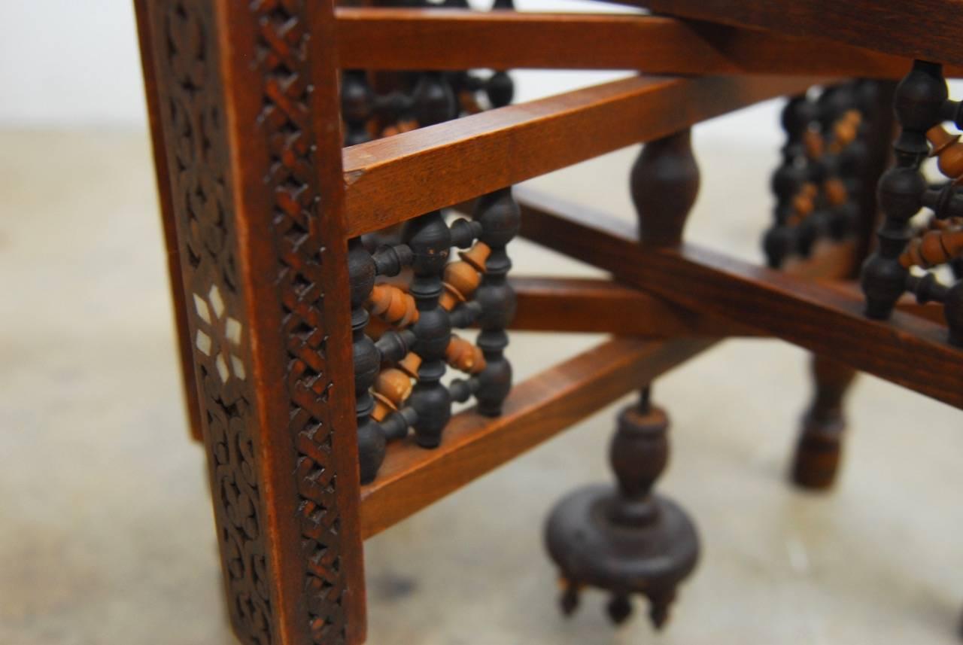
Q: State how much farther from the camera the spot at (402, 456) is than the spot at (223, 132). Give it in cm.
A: About 17.3 cm further away.
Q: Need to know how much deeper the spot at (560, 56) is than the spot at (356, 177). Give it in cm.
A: 18.7 cm farther.
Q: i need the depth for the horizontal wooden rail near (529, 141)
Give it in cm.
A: Somewhere near 77.4 cm.
